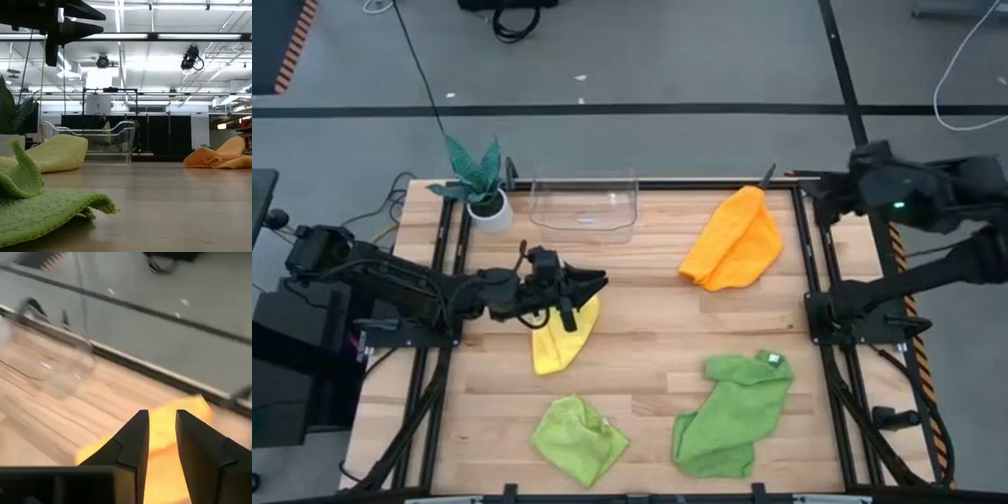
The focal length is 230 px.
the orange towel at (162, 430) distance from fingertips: 37.5 cm.
